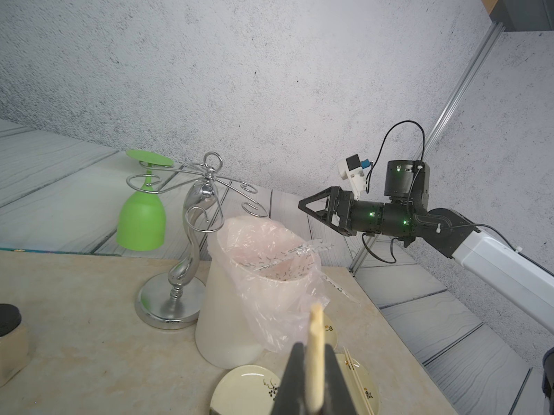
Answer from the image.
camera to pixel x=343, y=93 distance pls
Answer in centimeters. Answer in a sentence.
The range from the camera to pixel x=343, y=93 is 62.0 centimeters.
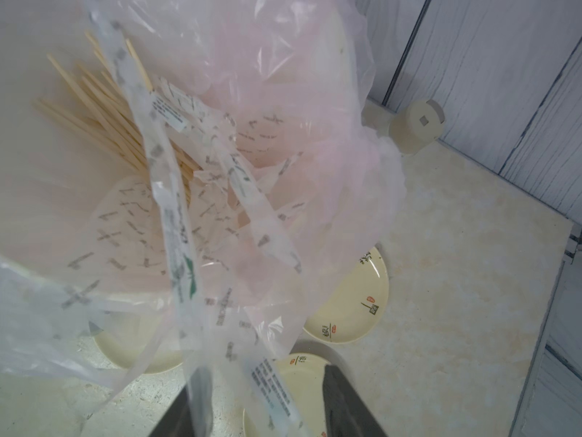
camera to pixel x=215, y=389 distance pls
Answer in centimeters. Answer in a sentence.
The range from the camera to pixel x=215, y=389 is 31.2 centimeters.
